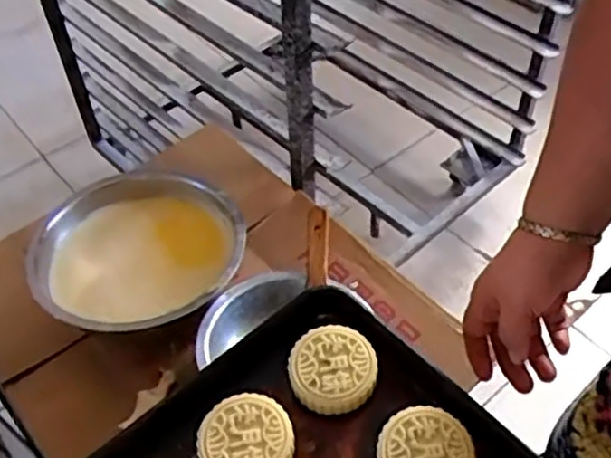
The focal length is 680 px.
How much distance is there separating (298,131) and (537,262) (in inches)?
17.73

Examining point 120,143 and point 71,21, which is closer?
point 71,21

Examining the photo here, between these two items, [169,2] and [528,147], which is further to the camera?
[528,147]

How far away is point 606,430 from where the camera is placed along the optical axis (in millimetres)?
795

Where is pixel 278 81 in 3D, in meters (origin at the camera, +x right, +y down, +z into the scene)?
(-0.037, -0.200, 0.920)

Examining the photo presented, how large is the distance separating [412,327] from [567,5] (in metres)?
0.77

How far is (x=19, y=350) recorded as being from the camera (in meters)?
0.77

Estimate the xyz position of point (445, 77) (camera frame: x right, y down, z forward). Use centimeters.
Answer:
(32.0, -34.6, 154.0)

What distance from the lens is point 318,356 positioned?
55.5 centimetres

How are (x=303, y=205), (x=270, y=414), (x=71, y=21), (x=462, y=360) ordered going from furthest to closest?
1. (x=71, y=21)
2. (x=303, y=205)
3. (x=462, y=360)
4. (x=270, y=414)

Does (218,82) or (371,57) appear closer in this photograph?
(218,82)

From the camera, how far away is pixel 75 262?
75.6 cm

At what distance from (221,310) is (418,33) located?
1017mm

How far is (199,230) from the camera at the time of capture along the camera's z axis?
788 millimetres

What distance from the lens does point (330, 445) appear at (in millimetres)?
533

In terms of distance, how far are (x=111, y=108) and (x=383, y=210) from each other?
2.156 feet

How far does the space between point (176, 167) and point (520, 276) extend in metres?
0.49

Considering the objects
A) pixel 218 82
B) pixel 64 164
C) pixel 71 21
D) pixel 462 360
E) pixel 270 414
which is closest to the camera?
pixel 270 414

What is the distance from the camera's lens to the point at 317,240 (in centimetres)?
75.8

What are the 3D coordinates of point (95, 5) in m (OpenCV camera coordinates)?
(-0.422, -0.449, 1.379)

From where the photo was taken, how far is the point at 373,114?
1.73m

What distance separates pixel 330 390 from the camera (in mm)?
536

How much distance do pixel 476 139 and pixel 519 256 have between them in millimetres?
1052
